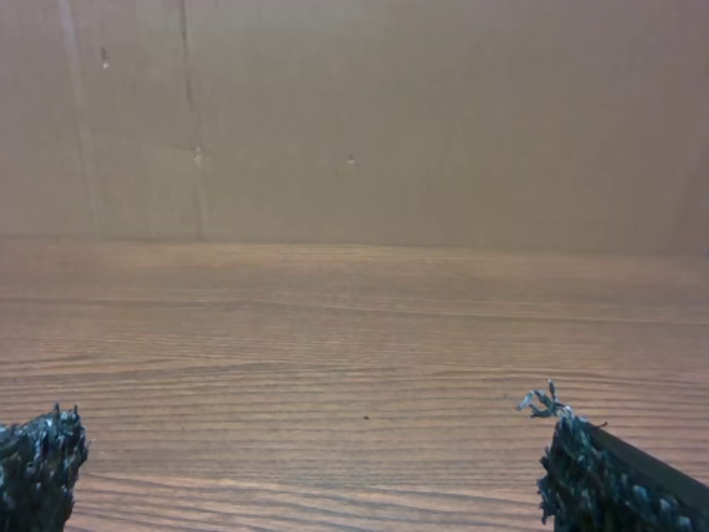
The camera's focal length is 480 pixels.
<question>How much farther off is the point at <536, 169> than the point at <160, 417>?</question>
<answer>0.262 meters.</answer>
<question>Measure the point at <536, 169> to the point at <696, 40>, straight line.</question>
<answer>0.204 meters.</answer>
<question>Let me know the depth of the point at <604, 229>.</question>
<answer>0.638 meters.</answer>
